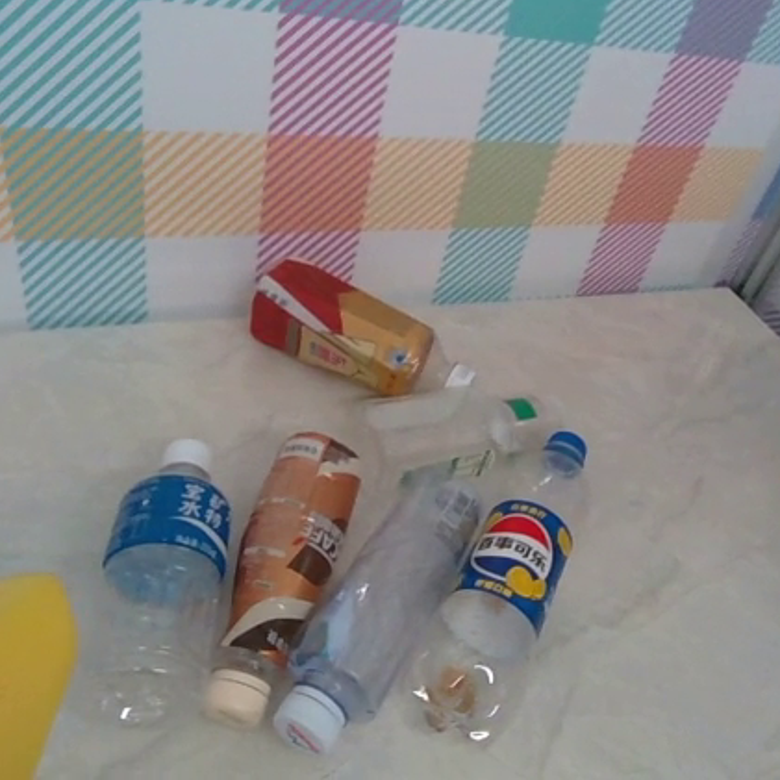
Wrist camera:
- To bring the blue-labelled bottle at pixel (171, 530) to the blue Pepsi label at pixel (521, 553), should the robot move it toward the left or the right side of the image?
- Right.
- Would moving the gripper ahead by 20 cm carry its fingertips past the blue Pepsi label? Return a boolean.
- False
